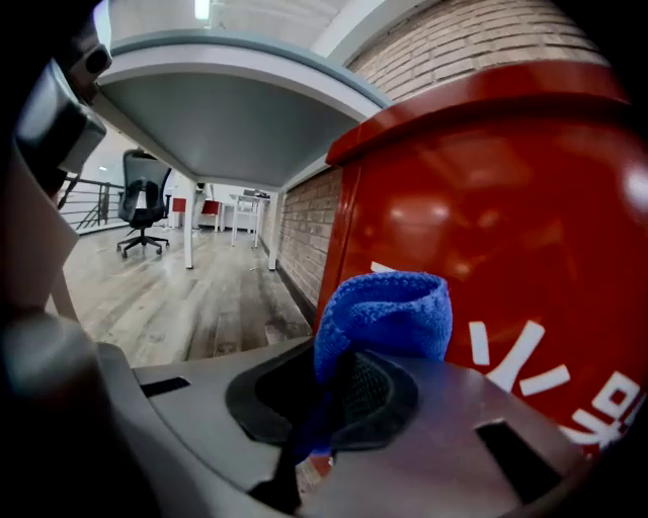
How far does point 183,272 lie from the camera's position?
910 mm

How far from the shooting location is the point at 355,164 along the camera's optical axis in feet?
0.358

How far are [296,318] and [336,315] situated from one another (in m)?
0.710

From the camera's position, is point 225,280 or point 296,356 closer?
point 296,356

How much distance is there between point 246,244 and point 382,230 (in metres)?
2.549

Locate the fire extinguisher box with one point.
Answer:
[505, 192]

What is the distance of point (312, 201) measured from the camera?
751mm

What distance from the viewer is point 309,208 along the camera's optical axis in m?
0.783

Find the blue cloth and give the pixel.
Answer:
[389,309]

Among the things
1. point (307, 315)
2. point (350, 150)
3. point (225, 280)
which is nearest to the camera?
point (350, 150)

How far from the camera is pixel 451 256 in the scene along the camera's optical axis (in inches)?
2.08

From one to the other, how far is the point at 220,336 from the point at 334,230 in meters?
0.645

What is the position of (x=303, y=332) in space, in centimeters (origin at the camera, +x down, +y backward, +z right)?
(31.8, -63.0, -10.4)

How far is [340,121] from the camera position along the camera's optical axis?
33.5cm

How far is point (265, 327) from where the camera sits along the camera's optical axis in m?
0.614

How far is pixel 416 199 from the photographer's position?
0.067 m

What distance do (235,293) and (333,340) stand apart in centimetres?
94.4

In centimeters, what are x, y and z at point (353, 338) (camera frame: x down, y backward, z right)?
(4.2, -7.6, 1.4)

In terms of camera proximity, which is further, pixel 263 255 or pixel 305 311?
pixel 263 255
